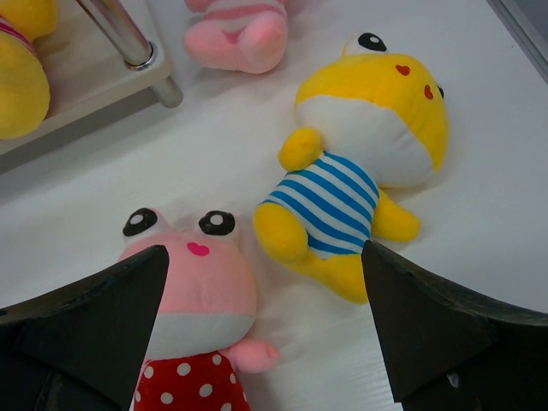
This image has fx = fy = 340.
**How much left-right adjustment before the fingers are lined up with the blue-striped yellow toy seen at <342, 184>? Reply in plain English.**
Estimate: 2.0 inches right.

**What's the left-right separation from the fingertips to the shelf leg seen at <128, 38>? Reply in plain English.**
4.2 inches left, approximately.

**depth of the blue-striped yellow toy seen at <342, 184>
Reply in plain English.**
The blue-striped yellow toy seen at <342, 184> sits about 9.0 inches away.

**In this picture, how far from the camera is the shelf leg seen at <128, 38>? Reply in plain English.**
About 10.1 inches.

